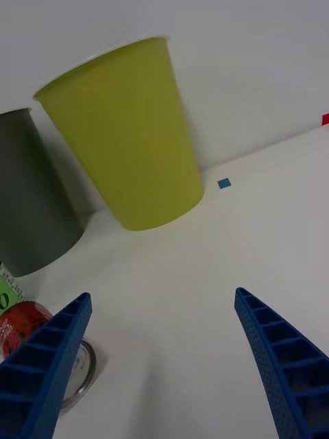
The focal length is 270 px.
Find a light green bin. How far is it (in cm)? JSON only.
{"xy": [126, 131], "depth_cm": 33.7}
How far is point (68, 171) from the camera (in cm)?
55.3
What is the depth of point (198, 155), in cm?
54.3
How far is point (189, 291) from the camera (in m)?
0.259
